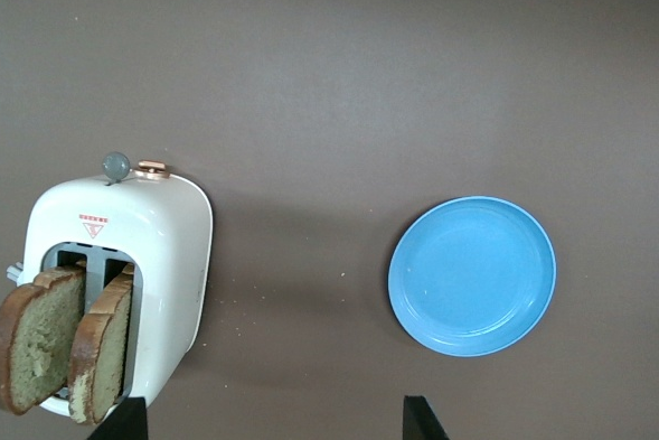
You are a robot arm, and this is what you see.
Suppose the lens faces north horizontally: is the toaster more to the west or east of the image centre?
West
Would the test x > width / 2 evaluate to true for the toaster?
No
